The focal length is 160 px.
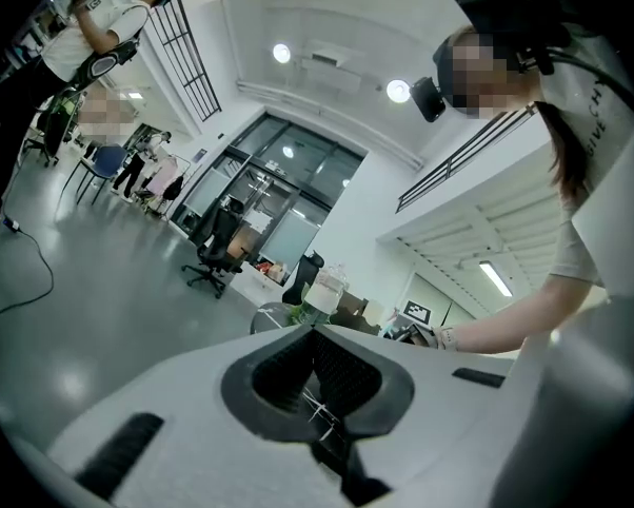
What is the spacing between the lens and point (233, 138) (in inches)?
137.65

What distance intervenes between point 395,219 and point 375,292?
155.6 cm

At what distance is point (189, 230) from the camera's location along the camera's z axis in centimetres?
323.7

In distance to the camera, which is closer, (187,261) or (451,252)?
(187,261)

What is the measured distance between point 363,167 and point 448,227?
2397mm

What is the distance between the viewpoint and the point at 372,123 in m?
3.253

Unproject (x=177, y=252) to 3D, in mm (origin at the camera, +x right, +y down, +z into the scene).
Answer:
(-2345, -9, 2155)

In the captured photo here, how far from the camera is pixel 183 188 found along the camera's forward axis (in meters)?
3.031

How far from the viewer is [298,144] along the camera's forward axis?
12.649 feet

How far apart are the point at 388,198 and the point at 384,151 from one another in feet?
4.633

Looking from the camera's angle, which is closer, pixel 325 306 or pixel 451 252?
pixel 325 306

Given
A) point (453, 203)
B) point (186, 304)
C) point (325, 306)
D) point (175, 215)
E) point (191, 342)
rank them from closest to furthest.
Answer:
point (325, 306), point (191, 342), point (186, 304), point (453, 203), point (175, 215)

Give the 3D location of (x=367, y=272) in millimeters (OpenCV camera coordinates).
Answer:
(1053, 391, 3280)

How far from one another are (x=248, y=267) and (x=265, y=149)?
3.295 m

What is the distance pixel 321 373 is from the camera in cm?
9.3

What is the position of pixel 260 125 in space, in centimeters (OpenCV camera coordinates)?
(-167.5, -386.2, 382.7)

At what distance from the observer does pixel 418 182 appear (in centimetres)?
283.9

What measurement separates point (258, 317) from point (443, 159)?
4.053m

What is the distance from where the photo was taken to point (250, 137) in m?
3.745

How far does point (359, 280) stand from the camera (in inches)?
127.54

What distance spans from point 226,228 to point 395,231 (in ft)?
9.239

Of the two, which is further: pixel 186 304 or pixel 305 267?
pixel 305 267

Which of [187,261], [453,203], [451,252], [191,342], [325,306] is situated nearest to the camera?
[325,306]
